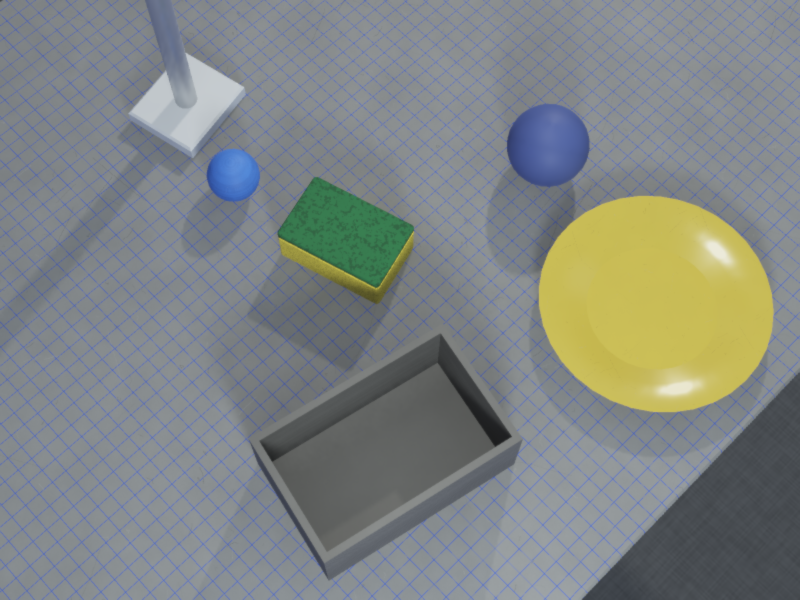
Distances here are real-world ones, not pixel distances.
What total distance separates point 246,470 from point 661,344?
335mm

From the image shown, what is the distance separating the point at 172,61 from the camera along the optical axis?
980mm

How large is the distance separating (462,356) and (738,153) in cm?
32.2

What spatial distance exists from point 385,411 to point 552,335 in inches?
5.56

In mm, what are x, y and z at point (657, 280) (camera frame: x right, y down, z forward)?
(206, -16, 999)

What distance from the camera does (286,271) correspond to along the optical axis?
3.297 ft

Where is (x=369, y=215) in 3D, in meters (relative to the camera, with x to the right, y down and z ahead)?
(-0.024, -0.066, 0.981)

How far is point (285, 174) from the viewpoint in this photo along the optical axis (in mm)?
1039

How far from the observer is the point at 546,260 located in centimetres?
98.9

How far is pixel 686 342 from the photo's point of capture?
0.979 meters

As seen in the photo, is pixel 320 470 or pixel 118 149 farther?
pixel 118 149

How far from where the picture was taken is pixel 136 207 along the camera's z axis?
1.026 m

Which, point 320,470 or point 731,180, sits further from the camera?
point 731,180

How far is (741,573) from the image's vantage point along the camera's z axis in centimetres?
169.9

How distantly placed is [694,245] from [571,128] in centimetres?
13.8

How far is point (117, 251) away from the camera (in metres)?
1.011

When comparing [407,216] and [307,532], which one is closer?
[307,532]
